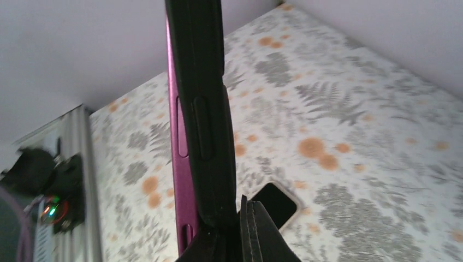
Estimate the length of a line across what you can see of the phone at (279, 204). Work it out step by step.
Actual span: about 7.0 cm
Edge pixels: (263, 187), (292, 219)
Span in the image = sqrt((292 - 263)^2 + (219 - 187)^2) = 43 px
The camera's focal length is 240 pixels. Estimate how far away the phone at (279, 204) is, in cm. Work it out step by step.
Distance = focal length * actual span / span in the image = 240 * 7.0 / 43 = 39.1 cm
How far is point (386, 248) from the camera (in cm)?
32.6
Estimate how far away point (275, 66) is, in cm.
59.2
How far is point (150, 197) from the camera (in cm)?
48.3
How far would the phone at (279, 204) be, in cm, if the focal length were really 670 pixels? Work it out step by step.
Distance = focal length * actual span / span in the image = 670 * 7.0 / 43 = 109.1 cm
